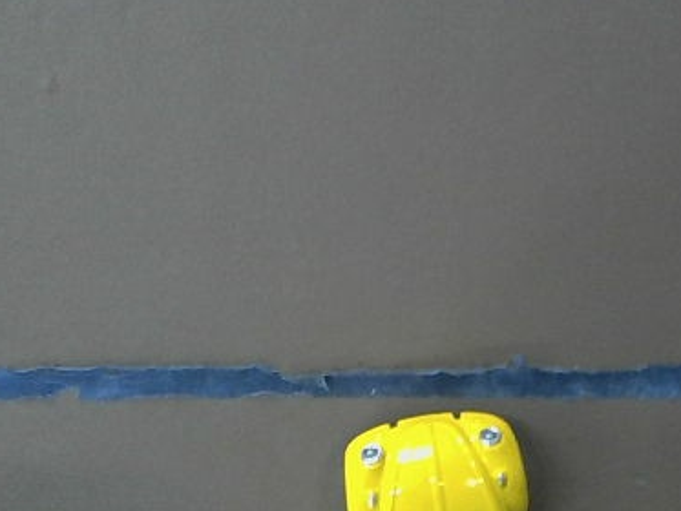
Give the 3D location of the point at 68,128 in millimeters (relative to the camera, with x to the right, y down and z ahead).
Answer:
(-73, -34, 233)

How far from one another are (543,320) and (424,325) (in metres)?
0.034

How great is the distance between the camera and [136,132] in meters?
0.233

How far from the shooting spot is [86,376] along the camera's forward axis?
0.787 ft

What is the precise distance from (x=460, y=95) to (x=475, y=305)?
0.192ft

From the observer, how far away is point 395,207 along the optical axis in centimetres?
23.4

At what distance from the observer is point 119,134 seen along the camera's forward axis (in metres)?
0.233

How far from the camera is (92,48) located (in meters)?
0.231

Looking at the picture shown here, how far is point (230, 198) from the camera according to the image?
0.235m

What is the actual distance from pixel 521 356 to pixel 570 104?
2.82 inches

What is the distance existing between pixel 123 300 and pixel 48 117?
0.053 m

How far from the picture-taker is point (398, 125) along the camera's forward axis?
23.2 centimetres

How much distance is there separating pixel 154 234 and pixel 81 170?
26 millimetres

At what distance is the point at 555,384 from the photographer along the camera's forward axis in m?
0.238

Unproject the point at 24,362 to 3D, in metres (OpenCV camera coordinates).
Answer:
(-0.087, 0.029, 0.240)

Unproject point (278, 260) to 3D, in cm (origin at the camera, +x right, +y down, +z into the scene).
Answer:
(-1.7, 0.1, 23.6)

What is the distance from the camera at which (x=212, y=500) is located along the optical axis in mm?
243

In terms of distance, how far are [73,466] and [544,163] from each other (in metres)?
0.156
